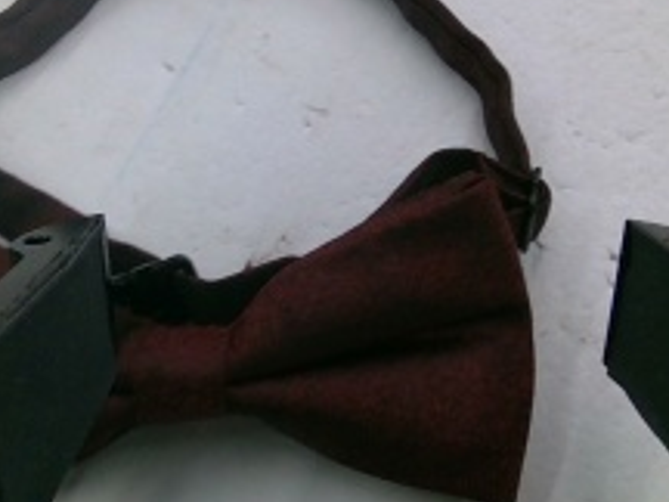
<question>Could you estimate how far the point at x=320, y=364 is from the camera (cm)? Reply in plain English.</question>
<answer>Roughly 11.6 cm.</answer>
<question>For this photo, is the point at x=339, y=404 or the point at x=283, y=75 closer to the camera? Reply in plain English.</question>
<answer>The closer one is the point at x=339, y=404.</answer>
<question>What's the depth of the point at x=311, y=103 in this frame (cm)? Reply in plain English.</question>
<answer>Roughly 15.7 cm from the viewpoint.</answer>
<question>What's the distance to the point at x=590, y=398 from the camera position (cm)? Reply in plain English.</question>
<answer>Around 13.2 cm.</answer>
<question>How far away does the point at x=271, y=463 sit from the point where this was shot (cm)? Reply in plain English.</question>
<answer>That's 13.1 cm.</answer>
